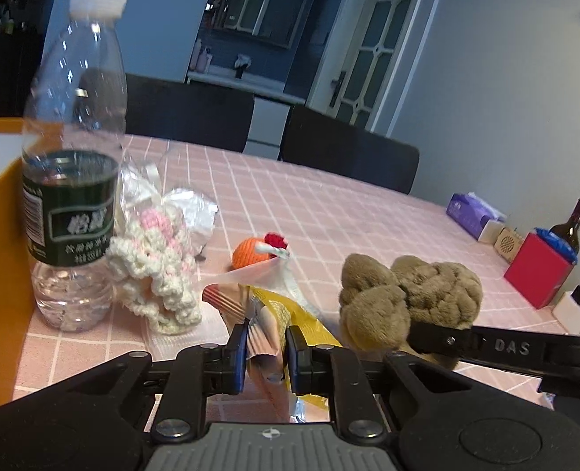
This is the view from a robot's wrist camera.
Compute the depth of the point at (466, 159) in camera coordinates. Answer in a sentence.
From where the picture was taken, the point at (466, 159) is about 90.1 centimetres away.
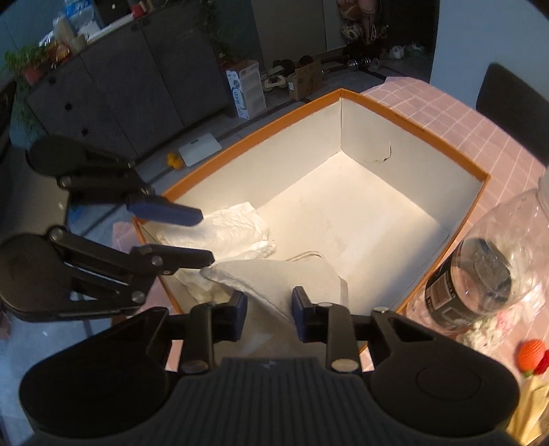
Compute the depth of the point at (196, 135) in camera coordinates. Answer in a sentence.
From where the picture was taken, the point at (196, 135) is about 171.6 centimetres away.
